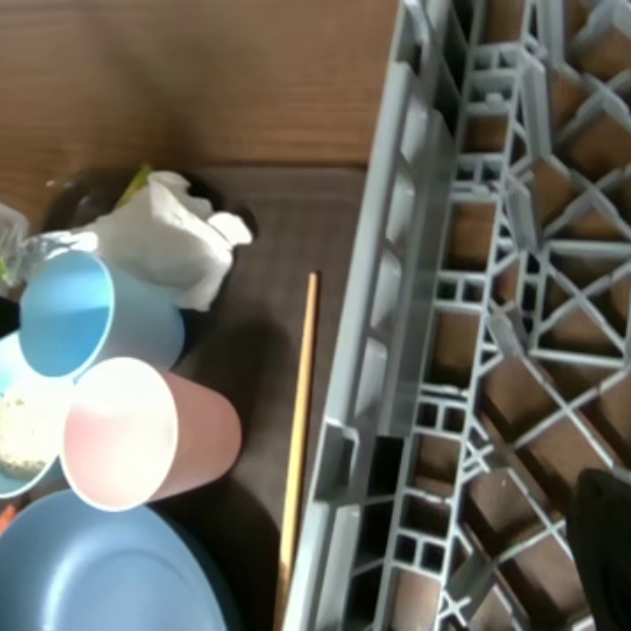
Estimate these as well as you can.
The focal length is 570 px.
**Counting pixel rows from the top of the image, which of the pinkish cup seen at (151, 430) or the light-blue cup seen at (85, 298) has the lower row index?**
the light-blue cup

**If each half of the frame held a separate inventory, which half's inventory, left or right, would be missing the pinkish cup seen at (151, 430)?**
right

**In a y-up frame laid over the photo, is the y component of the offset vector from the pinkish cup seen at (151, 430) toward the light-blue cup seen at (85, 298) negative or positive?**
positive

